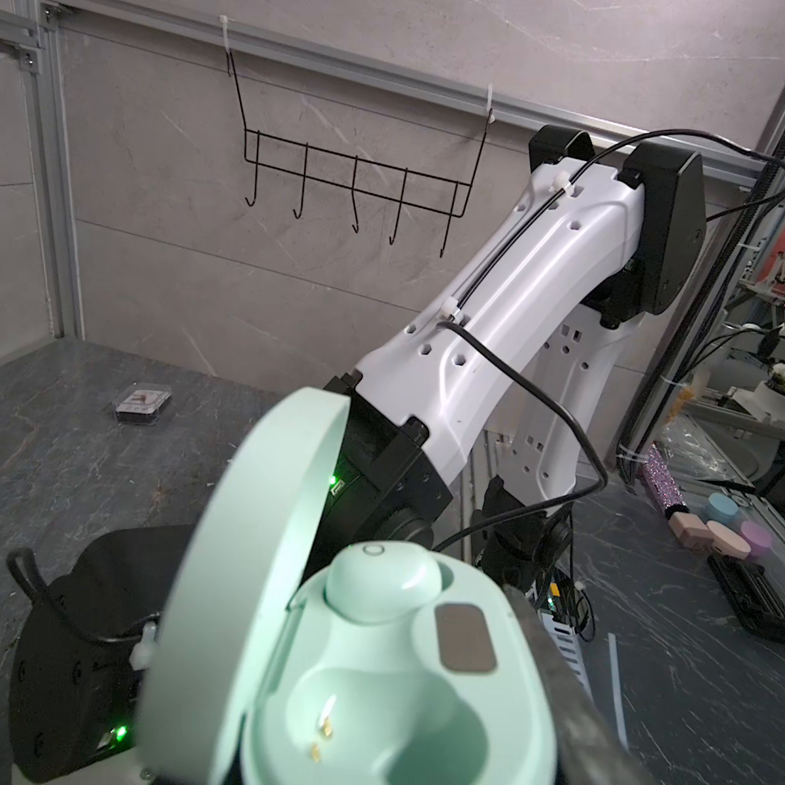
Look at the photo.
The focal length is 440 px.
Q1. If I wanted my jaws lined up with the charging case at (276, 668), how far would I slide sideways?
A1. Left 0.018 m

